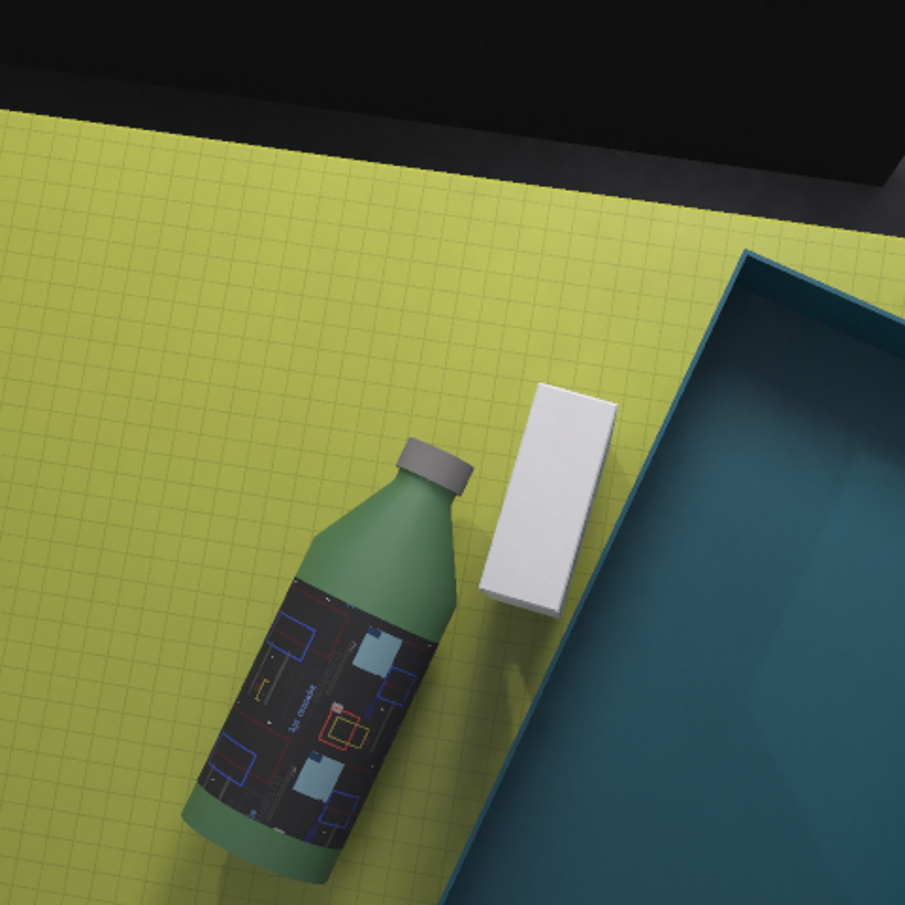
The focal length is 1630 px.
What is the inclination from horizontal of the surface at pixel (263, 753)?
around 16°
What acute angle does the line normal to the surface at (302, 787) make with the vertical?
around 19°
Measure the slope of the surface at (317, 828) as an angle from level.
around 44°
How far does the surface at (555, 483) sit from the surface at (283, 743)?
around 6.0 in
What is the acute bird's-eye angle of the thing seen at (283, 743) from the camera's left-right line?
around 65°
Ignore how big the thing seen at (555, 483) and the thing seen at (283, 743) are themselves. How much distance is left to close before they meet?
around 0.5 in
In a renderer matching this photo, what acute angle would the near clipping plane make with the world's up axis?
around 82°
